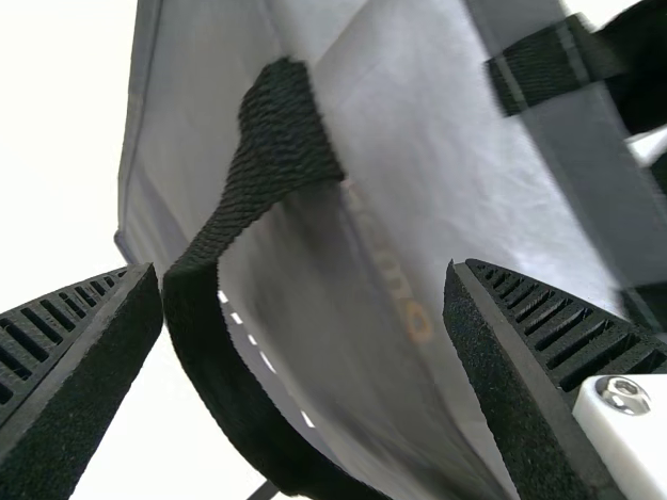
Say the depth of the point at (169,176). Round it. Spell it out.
Twenty-three centimetres.

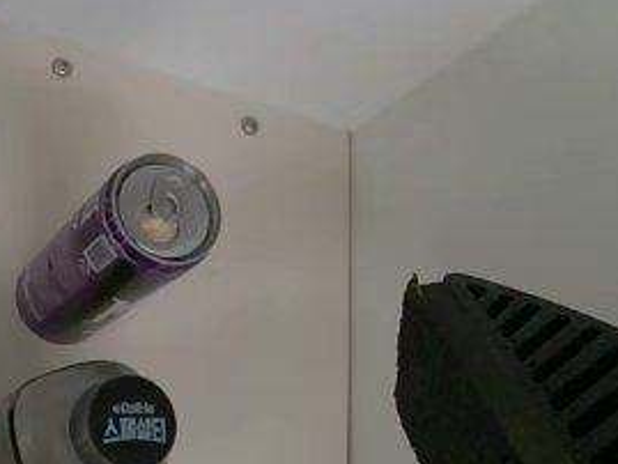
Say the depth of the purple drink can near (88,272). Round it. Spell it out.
Forty-two centimetres.

